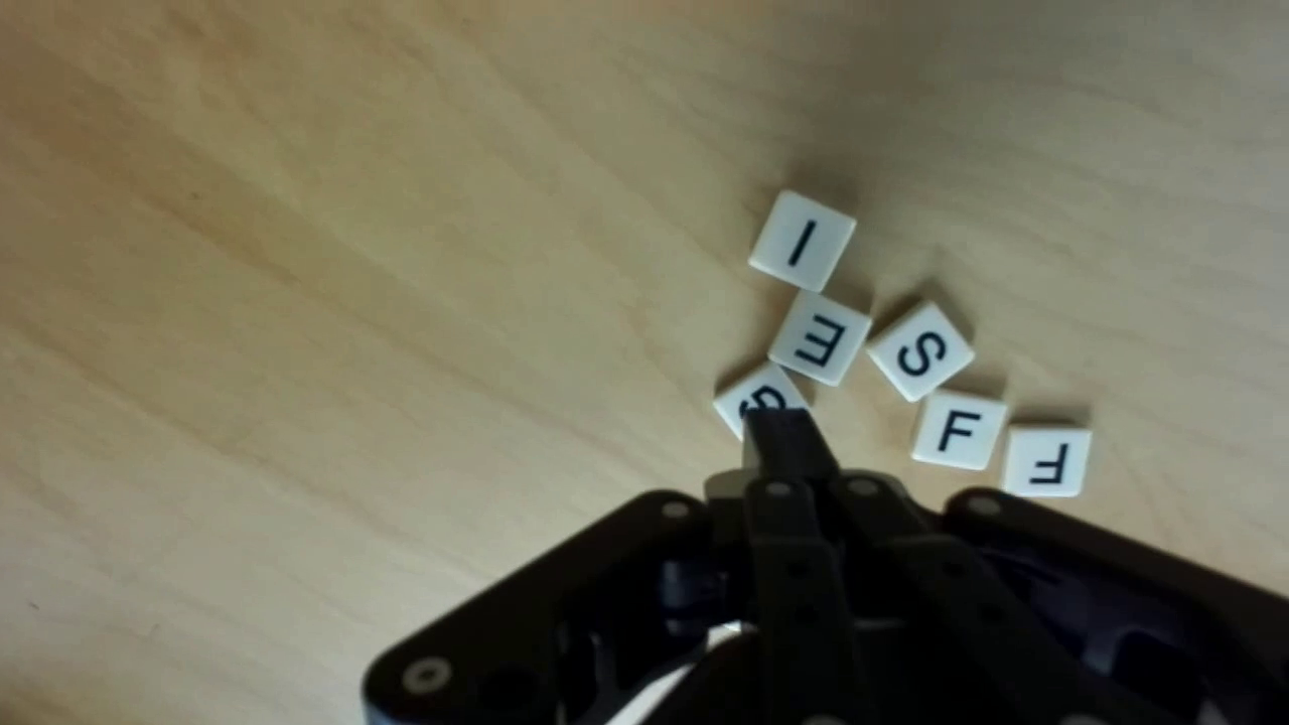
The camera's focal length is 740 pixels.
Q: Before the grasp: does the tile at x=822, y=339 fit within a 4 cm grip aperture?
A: yes
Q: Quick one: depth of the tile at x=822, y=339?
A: 17.3 cm
